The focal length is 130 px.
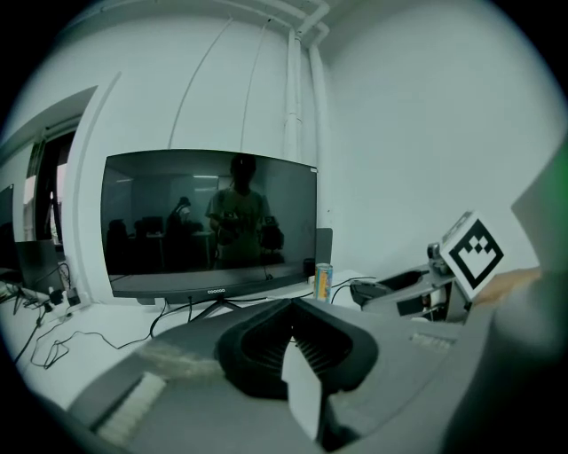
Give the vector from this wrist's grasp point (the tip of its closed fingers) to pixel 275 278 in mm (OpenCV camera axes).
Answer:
(-43, 91, 264)

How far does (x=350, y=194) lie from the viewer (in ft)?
2.454

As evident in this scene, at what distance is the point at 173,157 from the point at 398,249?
0.880m

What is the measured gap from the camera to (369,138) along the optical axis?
59.8 centimetres

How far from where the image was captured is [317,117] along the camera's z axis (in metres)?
0.635

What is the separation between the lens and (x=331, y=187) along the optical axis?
645mm

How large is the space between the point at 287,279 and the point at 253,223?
0.197 meters

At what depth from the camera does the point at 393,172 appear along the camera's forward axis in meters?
0.522

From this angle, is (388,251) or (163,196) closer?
(163,196)

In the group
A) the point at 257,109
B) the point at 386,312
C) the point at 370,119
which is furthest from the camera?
the point at 370,119

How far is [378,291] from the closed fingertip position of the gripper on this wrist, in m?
0.137

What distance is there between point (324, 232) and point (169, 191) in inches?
22.05

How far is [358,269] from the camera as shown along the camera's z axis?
2.320 feet

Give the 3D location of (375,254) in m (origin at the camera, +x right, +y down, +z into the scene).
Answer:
(0.463, 0.135, 0.623)

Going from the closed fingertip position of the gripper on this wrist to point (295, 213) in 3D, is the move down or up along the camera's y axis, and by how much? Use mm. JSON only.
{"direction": "up", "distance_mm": 100}

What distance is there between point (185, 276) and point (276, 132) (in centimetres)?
69.2

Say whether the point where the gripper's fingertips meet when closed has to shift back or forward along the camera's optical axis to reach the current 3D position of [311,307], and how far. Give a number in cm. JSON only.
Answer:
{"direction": "back", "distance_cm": 2.2}

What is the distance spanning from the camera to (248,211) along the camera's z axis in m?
0.323

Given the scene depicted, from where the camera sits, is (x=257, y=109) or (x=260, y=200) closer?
(x=260, y=200)

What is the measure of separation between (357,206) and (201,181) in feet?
2.450

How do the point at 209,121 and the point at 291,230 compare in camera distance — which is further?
the point at 209,121

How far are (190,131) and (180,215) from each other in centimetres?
42.0

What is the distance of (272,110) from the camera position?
54.9 cm

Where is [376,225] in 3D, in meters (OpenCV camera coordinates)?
(0.461, -0.019, 0.618)

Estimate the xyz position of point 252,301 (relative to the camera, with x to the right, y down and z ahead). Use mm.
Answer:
(-116, 243, 406)

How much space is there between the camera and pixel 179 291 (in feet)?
0.854

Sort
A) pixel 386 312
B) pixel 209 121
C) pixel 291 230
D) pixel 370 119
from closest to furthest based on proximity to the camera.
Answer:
pixel 386 312 → pixel 291 230 → pixel 209 121 → pixel 370 119
